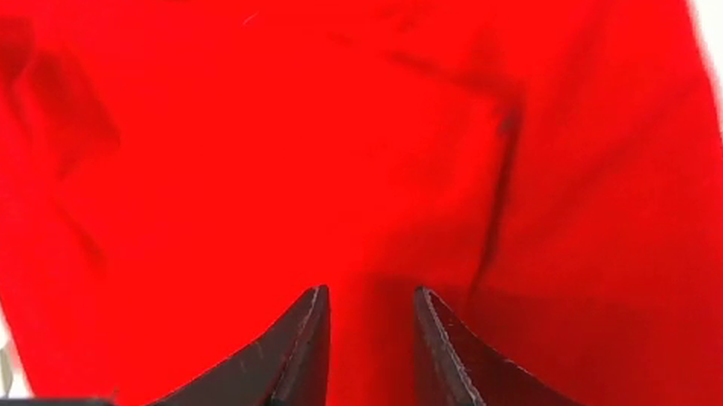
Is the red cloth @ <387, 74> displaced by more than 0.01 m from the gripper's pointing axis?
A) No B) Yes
B) Yes
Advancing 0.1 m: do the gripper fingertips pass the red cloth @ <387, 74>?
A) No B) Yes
B) Yes
